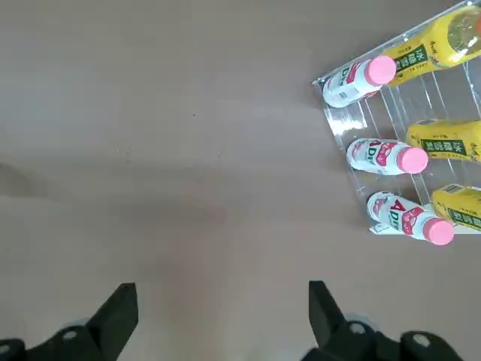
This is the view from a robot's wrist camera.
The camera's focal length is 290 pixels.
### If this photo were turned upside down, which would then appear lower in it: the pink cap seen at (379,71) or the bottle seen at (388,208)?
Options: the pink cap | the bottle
the pink cap

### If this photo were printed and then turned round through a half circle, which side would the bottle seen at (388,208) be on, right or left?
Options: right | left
left

